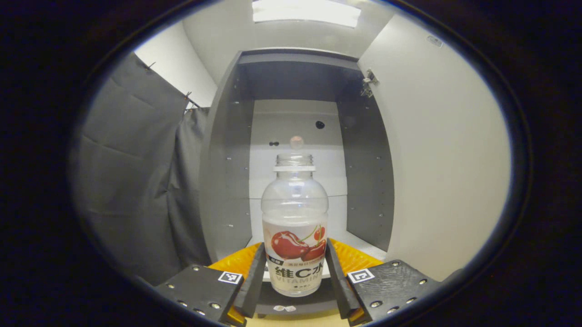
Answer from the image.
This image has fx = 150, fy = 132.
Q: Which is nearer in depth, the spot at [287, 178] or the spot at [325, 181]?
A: The spot at [287, 178].
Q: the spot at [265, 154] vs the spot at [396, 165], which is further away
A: The spot at [265, 154].
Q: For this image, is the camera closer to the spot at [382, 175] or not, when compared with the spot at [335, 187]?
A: Yes.
